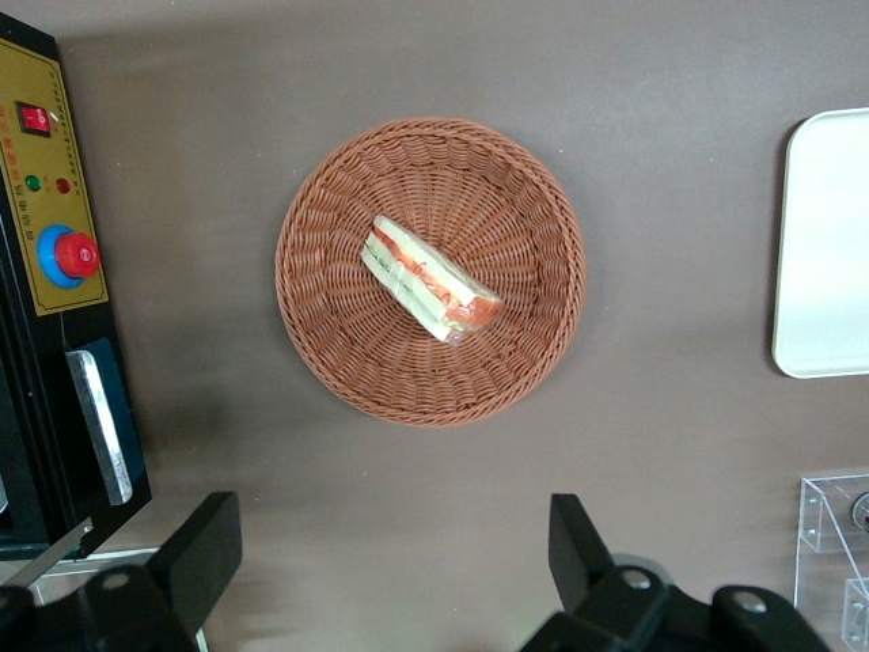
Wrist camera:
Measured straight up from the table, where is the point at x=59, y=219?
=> Approximately 6 centimetres
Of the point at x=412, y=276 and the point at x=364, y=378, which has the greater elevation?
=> The point at x=412, y=276
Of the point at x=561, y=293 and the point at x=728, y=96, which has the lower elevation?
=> The point at x=728, y=96
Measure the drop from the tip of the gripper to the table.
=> Approximately 40 centimetres
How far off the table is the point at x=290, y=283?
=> Approximately 5 centimetres
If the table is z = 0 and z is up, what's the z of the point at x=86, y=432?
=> Approximately 10 centimetres
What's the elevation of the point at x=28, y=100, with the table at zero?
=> Approximately 6 centimetres
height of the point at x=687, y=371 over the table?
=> Approximately 0 centimetres
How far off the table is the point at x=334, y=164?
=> Approximately 5 centimetres
